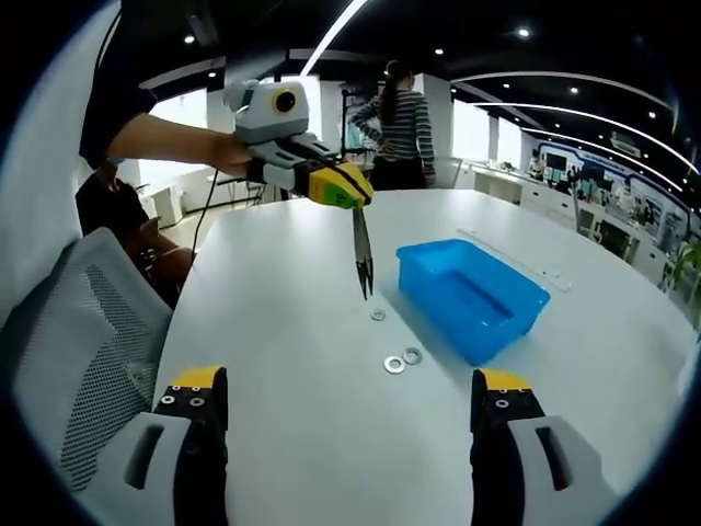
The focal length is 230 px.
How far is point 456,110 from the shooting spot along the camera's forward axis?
3784 mm

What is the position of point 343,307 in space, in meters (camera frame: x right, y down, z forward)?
(-0.010, 0.046, 0.268)

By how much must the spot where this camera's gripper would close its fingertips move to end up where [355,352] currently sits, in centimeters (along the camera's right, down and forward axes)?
(-0.1, 1.8, 8.3)

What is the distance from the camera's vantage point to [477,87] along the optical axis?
10.247 feet

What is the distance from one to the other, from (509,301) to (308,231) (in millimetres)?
404

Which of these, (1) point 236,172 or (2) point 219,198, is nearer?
(1) point 236,172

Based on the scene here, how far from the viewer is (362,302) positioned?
274 millimetres

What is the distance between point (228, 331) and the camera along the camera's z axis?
0.738 feet

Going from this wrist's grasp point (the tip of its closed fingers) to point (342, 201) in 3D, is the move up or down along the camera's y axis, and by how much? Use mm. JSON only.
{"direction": "up", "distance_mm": 115}

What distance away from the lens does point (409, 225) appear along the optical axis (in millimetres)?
521

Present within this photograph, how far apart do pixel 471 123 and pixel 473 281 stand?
558.7 centimetres

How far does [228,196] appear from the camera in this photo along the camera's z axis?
3.69 meters

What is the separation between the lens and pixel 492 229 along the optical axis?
0.52 metres

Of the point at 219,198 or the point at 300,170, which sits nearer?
the point at 300,170

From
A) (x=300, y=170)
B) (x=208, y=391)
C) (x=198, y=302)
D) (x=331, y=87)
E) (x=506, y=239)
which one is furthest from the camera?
(x=331, y=87)

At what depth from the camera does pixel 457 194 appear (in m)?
0.89

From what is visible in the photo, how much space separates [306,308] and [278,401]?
0.12 meters

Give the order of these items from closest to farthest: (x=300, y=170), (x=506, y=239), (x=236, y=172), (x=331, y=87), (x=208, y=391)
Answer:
(x=208, y=391), (x=300, y=170), (x=236, y=172), (x=506, y=239), (x=331, y=87)

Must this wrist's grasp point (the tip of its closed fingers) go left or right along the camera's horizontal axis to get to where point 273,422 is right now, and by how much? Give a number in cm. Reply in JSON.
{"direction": "left", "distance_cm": 6.4}

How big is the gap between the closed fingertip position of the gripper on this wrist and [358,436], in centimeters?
6.0

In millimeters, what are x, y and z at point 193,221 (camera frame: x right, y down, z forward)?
(-2658, -769, 3174)

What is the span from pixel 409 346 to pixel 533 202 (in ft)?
8.47

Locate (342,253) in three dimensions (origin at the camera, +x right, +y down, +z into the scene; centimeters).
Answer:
(-1.6, -2.4, 39.4)

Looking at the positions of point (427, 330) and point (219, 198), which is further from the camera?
point (219, 198)

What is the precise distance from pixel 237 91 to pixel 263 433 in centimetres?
30.5

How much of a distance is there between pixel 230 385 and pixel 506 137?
6.74 m

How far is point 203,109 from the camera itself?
9.322ft
